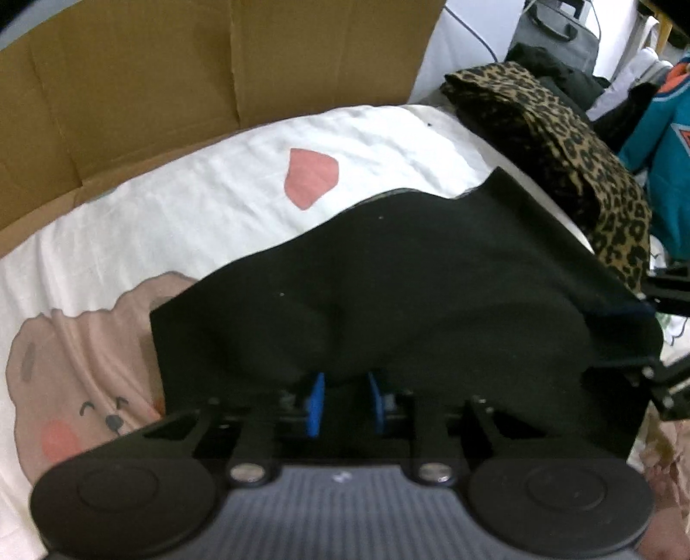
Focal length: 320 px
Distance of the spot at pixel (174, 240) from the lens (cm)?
21.2 centimetres

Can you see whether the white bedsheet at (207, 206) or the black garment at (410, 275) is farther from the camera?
the white bedsheet

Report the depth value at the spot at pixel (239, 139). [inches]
11.0 inches

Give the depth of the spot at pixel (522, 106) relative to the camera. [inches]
9.6 inches

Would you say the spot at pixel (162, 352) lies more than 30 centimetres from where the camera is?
no

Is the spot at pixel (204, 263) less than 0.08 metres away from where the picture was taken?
no

